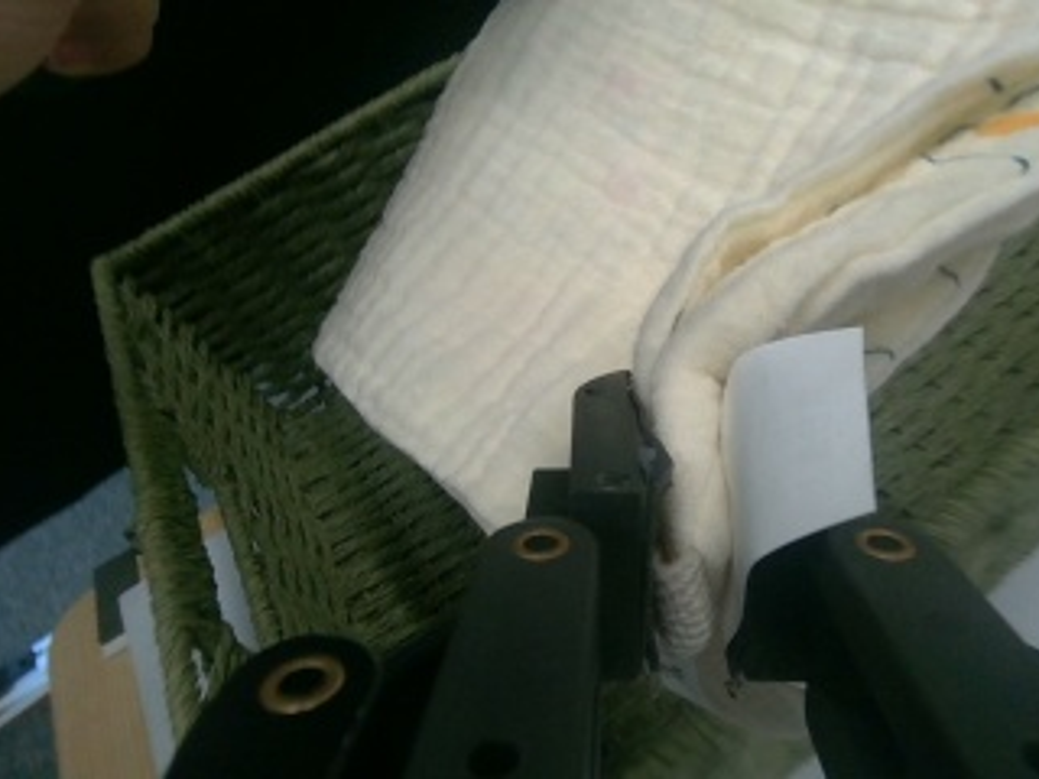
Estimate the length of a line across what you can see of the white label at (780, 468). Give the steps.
True span ≈ 1.6 cm
Edge pixels: (729, 470), (872, 467)
Span in the image = √((872 − 729)² + (470 − 467)²) = 143 px
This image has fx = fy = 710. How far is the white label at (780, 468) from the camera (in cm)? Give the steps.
Depth = focal length × true span / span in the image = 710 × 1.6 / 143 = 7.9 cm
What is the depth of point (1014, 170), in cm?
9.4
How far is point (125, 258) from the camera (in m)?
0.25
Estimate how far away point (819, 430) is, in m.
0.08
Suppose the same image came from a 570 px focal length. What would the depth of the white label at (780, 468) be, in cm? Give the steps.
Depth = focal length × true span / span in the image = 570 × 1.6 / 143 = 6.4 cm
